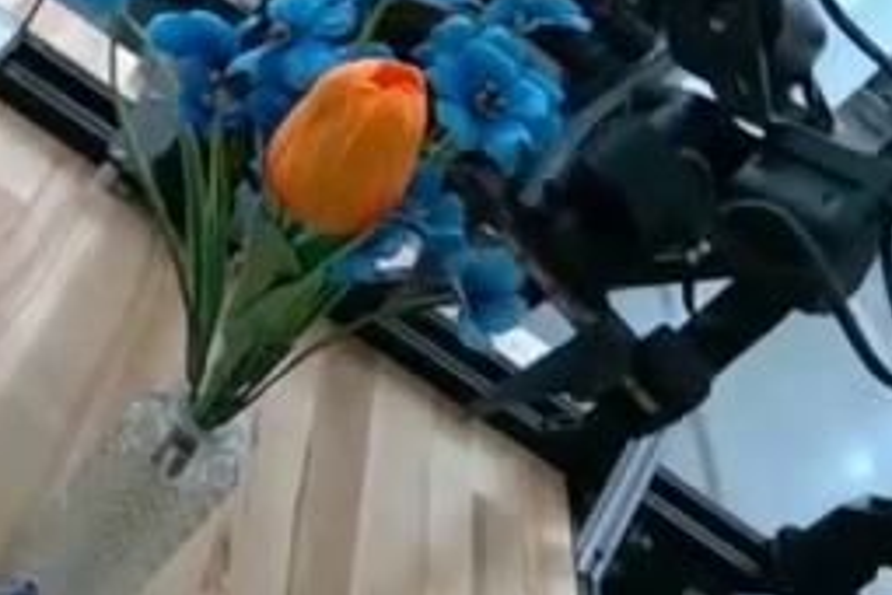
**How far is the vase at (155, 481) located from the orange tulip at (348, 134)?**
0.207 m

**Would a 0.02 m slot accommodate the orange tulip at (348, 134) widthwise?**
no

**Compute the depth of the vase at (155, 481) in camera coordinates.**
0.446 m

